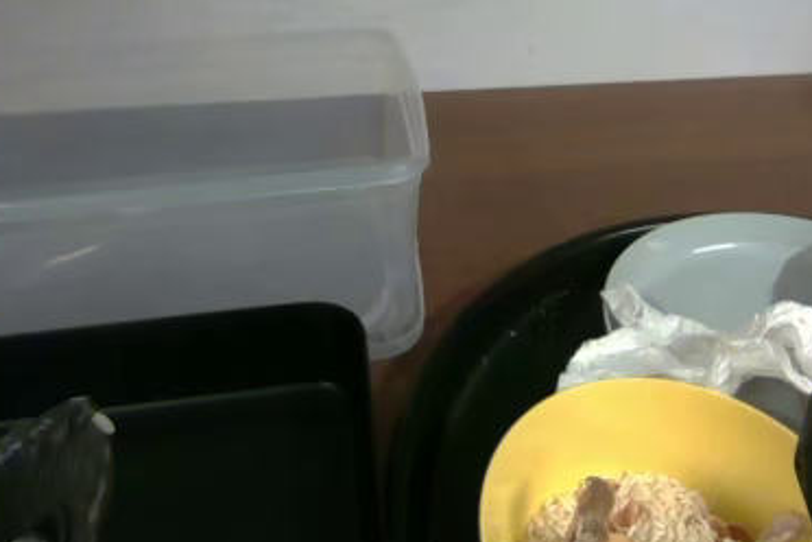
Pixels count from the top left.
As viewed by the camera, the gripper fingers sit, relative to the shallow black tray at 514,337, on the left.
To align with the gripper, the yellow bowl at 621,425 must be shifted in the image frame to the left.
